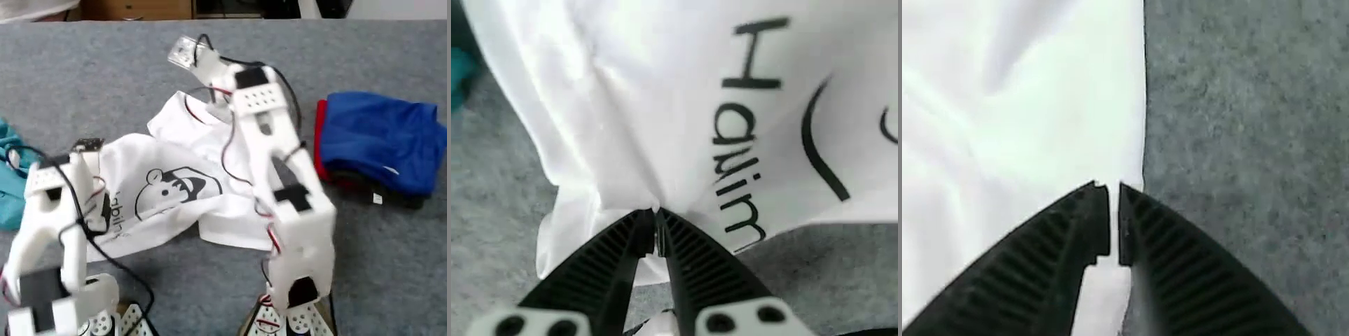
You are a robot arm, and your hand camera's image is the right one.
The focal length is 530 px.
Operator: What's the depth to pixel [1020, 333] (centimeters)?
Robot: approximately 8.8 cm
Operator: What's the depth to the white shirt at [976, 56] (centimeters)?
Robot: approximately 18.0 cm
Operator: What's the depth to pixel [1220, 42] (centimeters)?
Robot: approximately 20.0 cm
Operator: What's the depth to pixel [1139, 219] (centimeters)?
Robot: approximately 11.8 cm
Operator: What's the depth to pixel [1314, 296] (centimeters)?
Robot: approximately 23.1 cm
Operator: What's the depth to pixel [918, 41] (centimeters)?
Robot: approximately 17.6 cm
